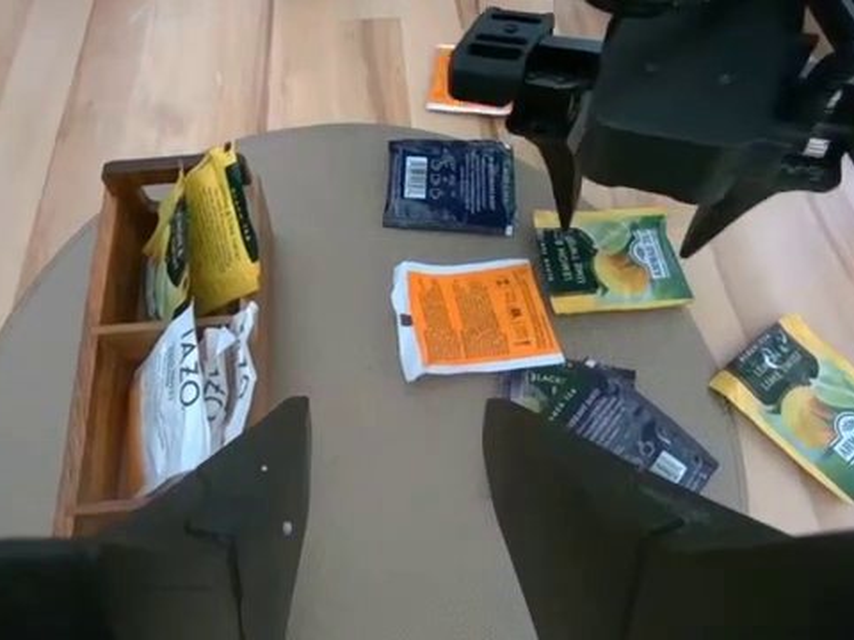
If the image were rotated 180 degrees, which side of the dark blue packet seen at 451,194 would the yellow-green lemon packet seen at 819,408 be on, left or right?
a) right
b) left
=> b) left
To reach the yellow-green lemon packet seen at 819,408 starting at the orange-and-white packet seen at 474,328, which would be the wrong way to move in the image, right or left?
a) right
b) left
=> b) left
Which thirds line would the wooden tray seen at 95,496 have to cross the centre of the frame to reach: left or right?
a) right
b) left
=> a) right
